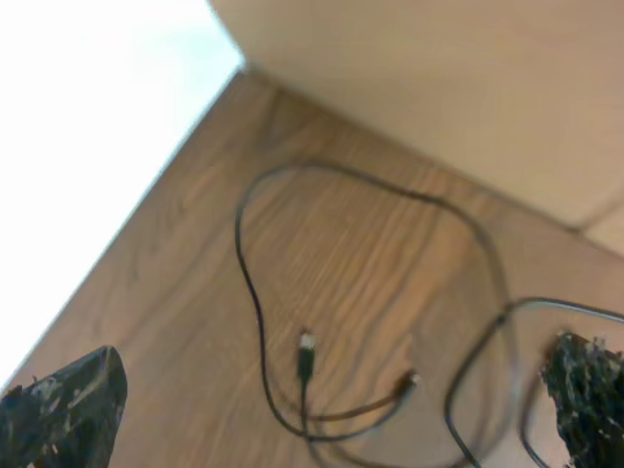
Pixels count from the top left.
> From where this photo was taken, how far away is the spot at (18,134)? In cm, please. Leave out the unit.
36.0
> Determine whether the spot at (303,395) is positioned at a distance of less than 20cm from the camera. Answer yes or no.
no
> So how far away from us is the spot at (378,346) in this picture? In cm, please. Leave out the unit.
39.0
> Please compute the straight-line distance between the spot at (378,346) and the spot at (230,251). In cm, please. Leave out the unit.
18.4
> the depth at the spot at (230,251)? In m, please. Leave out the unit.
0.456
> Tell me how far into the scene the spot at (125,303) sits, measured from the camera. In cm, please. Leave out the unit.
46.8
